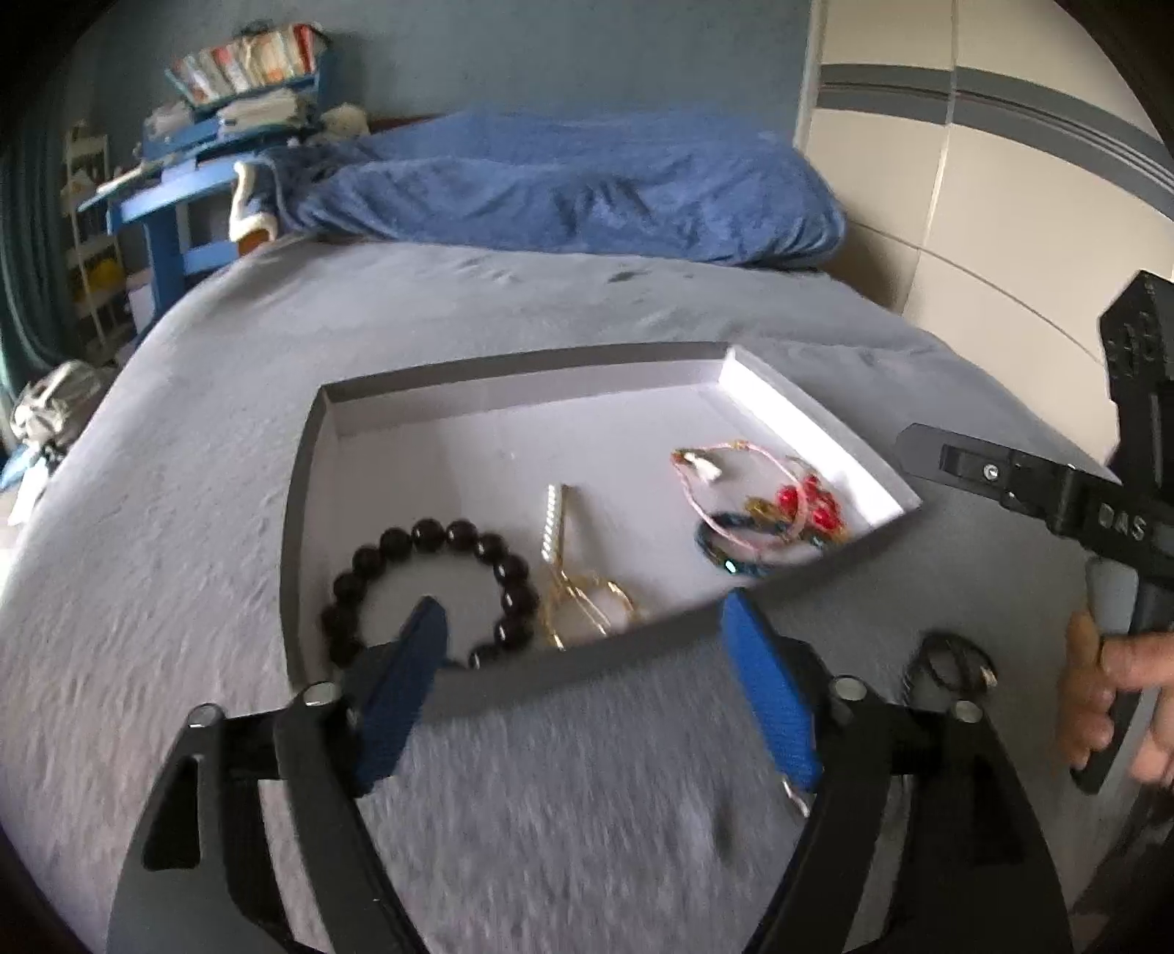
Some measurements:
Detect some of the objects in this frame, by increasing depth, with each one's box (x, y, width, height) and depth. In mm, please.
1. black bead bracelet: [321, 518, 218, 151], 152 mm
2. gold hair clip: [540, 484, 98, 166], 180 mm
3. white shallow box: [280, 343, 639, 345], 252 mm
4. blue blanket: [250, 112, 595, 155], 824 mm

